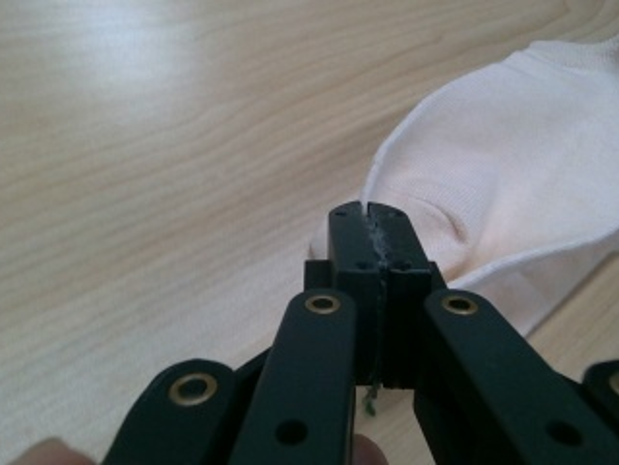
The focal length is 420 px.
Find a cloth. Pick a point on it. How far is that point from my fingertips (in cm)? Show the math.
Where the fingertips would meet: pixel (358, 260), depth ≈ 11.4 cm
Cloth: pixel (527, 167), depth ≈ 16.9 cm
Ahead = object depth - fingertip depth = 16.9 - 11.4 = 5.5 cm
Right of the fingertips ≈ 7.3 cm
Down from the fingertips ≈ -3.4 cm
Distance = √(ahead² + right² + down²) = √(5.5² + 7.3² + (-3.4)²) = 9.8 cm
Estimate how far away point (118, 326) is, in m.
0.135
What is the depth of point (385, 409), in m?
0.136
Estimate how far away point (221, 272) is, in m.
0.151
